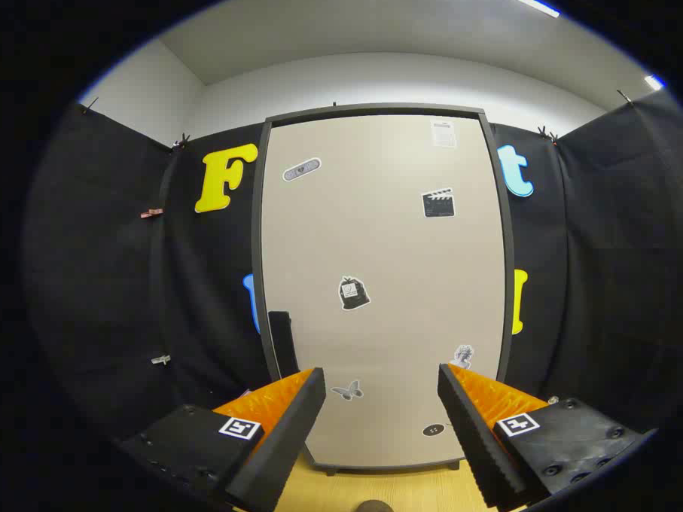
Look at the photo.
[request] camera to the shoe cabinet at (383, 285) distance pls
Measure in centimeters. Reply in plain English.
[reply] Close to 32.9 cm.
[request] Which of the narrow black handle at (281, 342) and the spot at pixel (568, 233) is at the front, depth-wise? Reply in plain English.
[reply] The narrow black handle at (281, 342), I think.
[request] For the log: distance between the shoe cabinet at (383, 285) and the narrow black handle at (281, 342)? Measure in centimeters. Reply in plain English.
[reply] They're about 18.5 cm apart.
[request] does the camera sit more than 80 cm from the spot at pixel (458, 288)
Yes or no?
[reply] No
